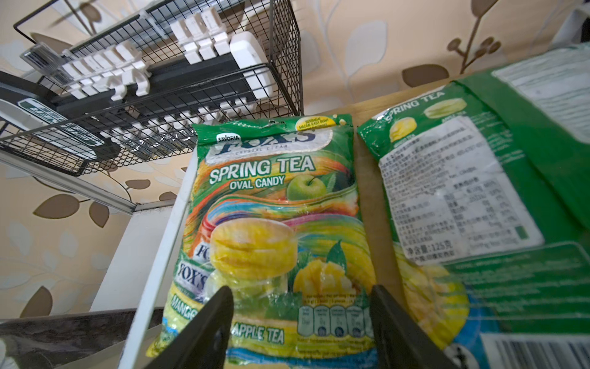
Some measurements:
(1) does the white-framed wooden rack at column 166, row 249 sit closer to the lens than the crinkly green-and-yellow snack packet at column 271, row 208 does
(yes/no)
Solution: no
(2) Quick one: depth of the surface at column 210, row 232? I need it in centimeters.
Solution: 12 cm
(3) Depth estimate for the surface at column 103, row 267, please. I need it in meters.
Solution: 0.72 m
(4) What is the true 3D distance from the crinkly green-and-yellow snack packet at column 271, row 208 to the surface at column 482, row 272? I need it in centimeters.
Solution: 10 cm
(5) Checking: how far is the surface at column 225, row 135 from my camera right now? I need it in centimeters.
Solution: 17 cm
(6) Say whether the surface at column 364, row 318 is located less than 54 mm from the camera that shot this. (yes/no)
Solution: no
